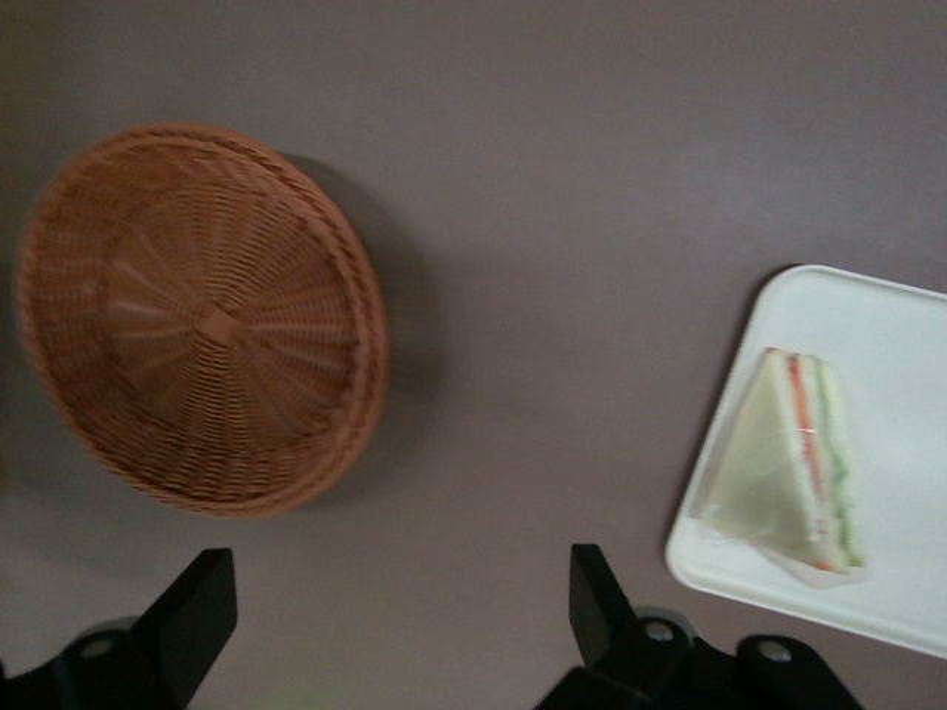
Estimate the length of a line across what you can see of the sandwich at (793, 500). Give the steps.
Physical size ≈ 12.8 cm
Edges: (765, 553), (842, 409)
Size in the image = √((842 - 765)² + (553 - 409)²) = 163 px
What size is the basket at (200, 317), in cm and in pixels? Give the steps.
Physical size ≈ 28.7 cm
Edges: (96, 145), (314, 494)
Size in the image = √((314 - 96)² + (494 - 145)²) = 411 px
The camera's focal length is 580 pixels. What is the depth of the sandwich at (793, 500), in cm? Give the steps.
Depth = focal length × physical size / size in the image = 580 × 12.8 / 163 = 45.5 cm
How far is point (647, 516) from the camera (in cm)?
46.1
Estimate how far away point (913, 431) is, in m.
0.412
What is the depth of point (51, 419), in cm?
52.1
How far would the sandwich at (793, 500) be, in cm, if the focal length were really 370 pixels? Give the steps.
Depth = focal length × physical size / size in the image = 370 × 12.8 / 163 = 29.1 cm
